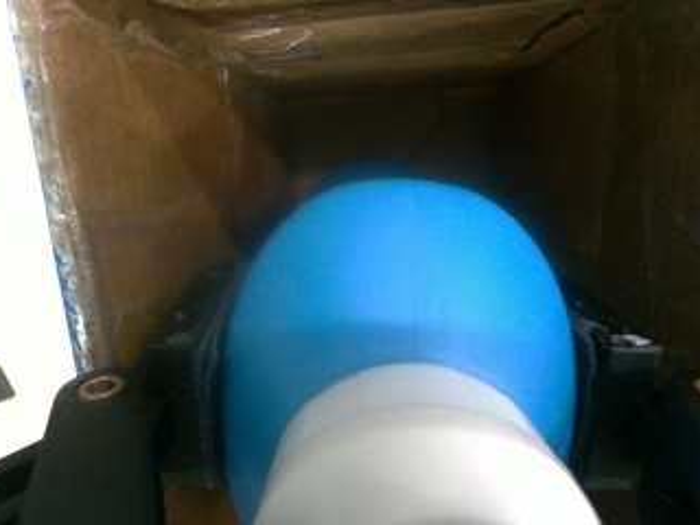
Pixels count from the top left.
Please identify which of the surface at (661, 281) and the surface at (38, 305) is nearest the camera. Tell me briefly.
The surface at (661, 281).
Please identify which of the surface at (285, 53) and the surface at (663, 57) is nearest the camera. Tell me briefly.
The surface at (663, 57).
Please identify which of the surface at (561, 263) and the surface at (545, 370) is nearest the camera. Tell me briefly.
The surface at (545, 370).
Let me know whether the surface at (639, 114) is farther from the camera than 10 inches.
No
